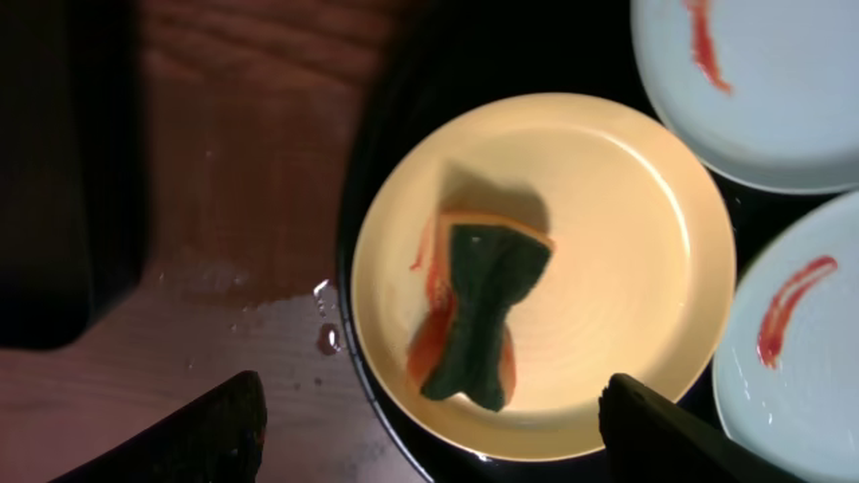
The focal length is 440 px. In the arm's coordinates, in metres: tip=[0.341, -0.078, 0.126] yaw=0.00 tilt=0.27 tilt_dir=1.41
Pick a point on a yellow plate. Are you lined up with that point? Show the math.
Yellow plate: at (561, 161)
Where the gripper would land: (421, 260)
Gap right in the image: about 0.068 m
Gap up in the image: about 0.050 m
Image right, in the arm's axes = (cos(yaw), sin(yaw)) = (cos(0.00), sin(0.00)) = (1.000, 0.000)
Image up, in the arm's axes = (-sin(yaw), cos(yaw)) = (0.000, 1.000)
Move = gap right * image right + gap up * image up = 0.068 * (1.000, 0.000) + 0.050 * (0.000, 1.000) = (0.068, 0.050) m
Target = tip + move = (0.341, -0.078) + (0.068, 0.050) = (0.409, -0.028) m
Length of the move = sqrt(0.068^2 + 0.050^2) = 0.084 m
Lined up (within 0.02 m)? 0.084 >= 0.02, so no
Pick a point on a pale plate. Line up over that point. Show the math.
Pale plate: at (788, 404)
Where the gripper would land: (421, 260)
Gap right in the image: about 0.204 m
Gap up in the image: about -0.082 m
Image right, in the arm's axes = (cos(yaw), sin(yaw)) = (cos(0.00), sin(0.00)) = (1.000, 0.000)
Image up, in the arm's axes = (-sin(yaw), cos(yaw)) = (0.000, 1.000)
Move = gap right * image right + gap up * image up = 0.204 * (1.000, 0.000) + (-0.082) * (0.000, 1.000) = (0.204, -0.082) m
Target = tip + move = (0.341, -0.078) + (0.204, -0.082) = (0.545, -0.160) m
Length of the move = sqrt(0.204^2 + (-0.082)^2) = 0.220 m
Lined up to begin with (within 0.02 m)? 0.220 >= 0.02, so no
